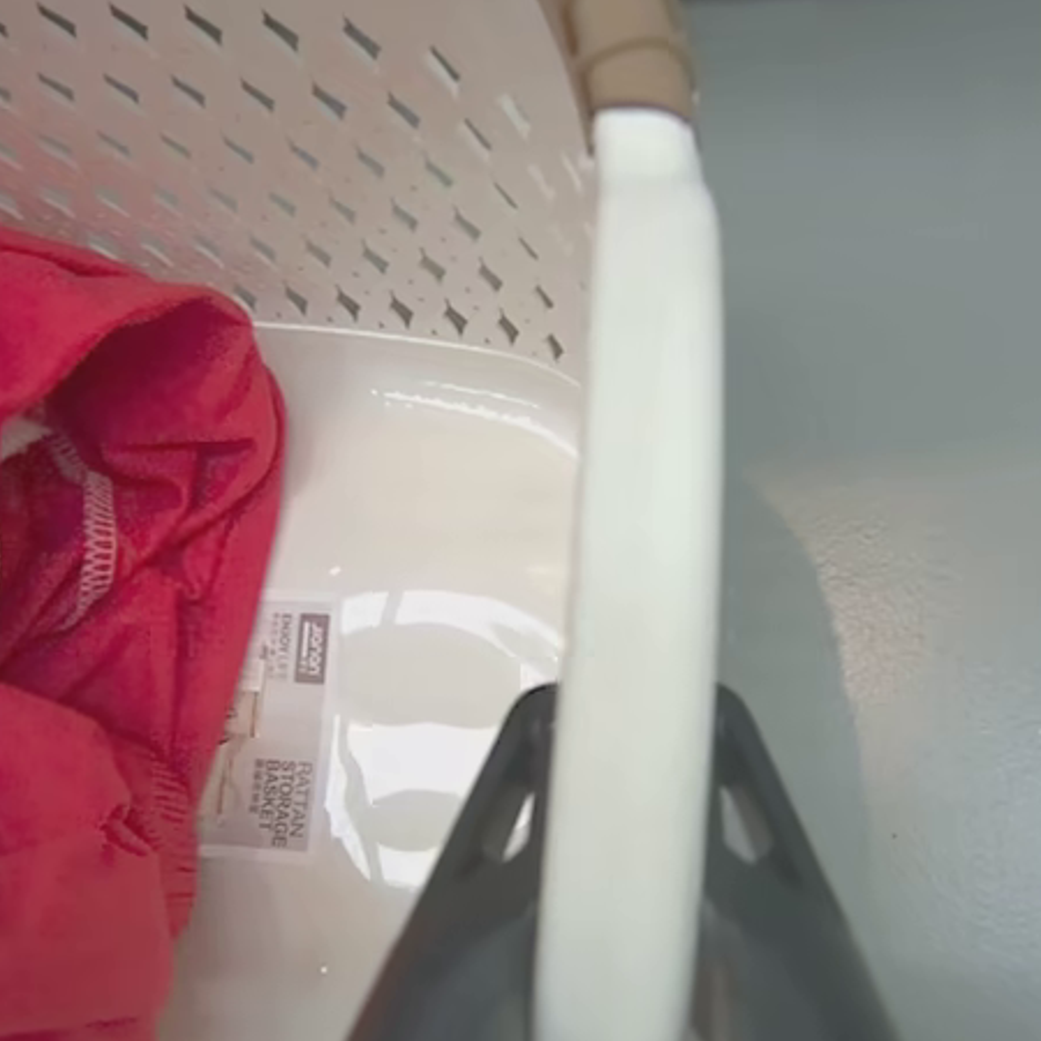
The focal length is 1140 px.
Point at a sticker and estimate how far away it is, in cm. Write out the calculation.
Location: (262, 790)
Edges: (258, 849), (281, 596)
Apparent span = √((281 − 258)² + (849 − 596)²) = 254 px
True span ≈ 5.4 cm
Distance = focal length × true span / apparent span = 1140 × 5.4 / 254 = 24.2 cm
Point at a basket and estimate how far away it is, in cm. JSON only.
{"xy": [232, 19], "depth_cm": 17.7}
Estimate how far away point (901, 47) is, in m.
0.251
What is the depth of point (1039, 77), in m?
0.243
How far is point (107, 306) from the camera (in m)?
0.213
